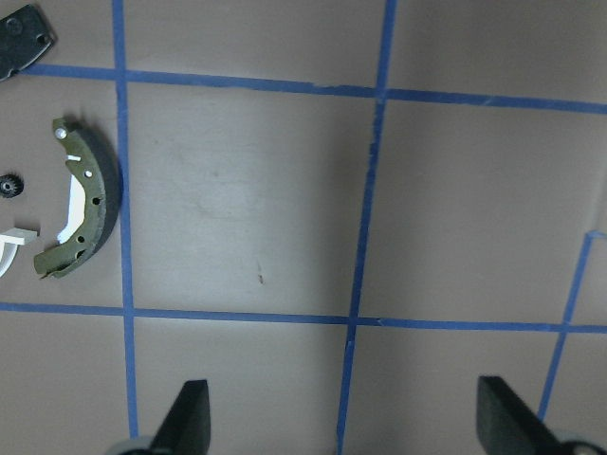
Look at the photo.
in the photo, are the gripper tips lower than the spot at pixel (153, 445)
No.

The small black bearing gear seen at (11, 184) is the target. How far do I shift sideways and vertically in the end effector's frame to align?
It's 11.8 in left and 2.9 in up in the gripper's frame.

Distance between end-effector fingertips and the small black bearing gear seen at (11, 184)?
About 16.3 in straight-line.

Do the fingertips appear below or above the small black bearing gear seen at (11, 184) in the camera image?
In the camera image, the fingertips are below the small black bearing gear seen at (11, 184).

